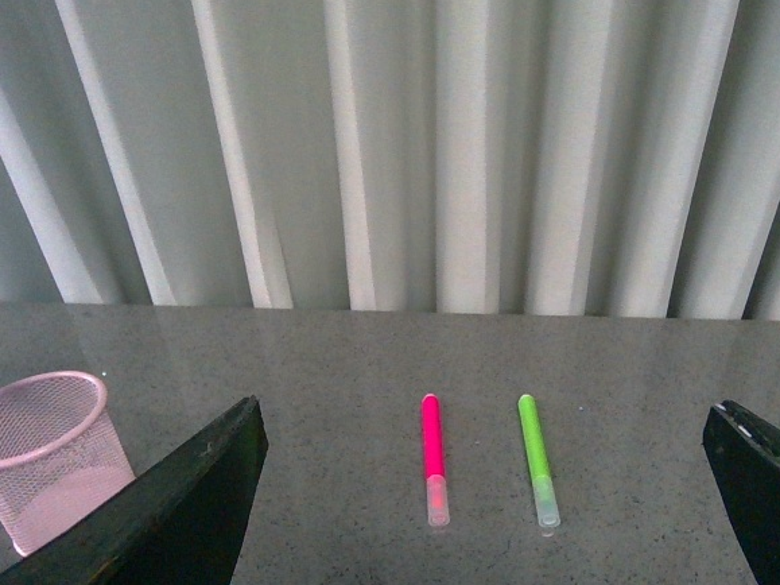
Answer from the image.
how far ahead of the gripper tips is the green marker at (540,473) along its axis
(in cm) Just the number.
22
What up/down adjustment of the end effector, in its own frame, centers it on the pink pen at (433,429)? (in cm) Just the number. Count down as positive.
26
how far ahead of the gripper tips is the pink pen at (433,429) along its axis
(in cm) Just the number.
27
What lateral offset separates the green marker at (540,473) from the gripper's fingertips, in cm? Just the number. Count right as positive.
8
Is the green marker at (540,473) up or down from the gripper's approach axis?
down
